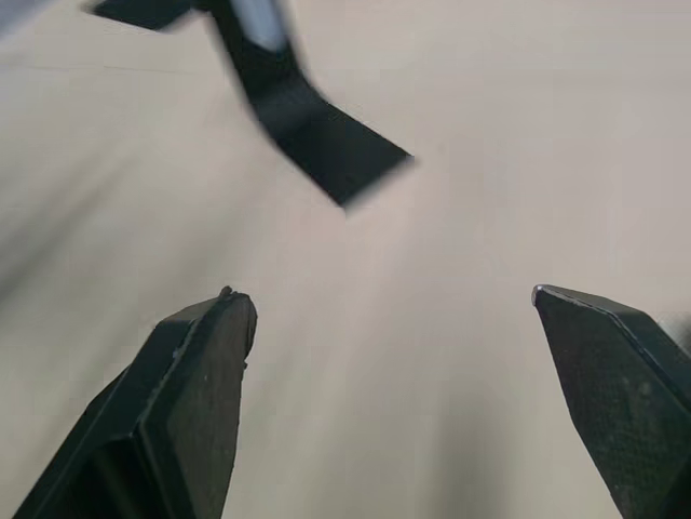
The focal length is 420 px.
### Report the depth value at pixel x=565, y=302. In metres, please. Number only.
0.087

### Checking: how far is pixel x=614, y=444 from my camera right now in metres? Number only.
0.071

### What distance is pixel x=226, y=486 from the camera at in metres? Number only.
0.077

